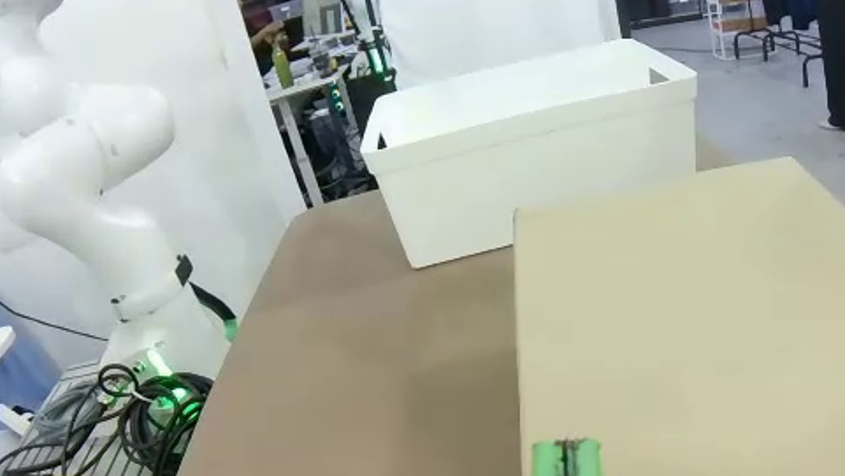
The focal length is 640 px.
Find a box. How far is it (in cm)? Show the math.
Pixel: (591, 122)
Endpoints: (380, 187), (695, 108)
Span in the image = √((695 − 380)² + (187 − 108)²) = 325 px
Actual span ≈ 32.9 cm
Depth = focal length × actual span ÷ span in the image = 640 × 32.9 ÷ 325 = 64.8 cm
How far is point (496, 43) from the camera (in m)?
2.071
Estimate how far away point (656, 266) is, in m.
0.361
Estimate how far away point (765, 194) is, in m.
0.404
